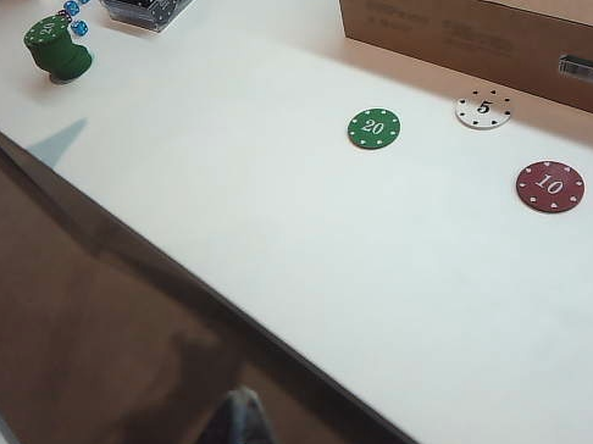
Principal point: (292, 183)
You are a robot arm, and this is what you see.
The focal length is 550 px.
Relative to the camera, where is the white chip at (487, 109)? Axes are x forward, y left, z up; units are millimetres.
397, -139, 53
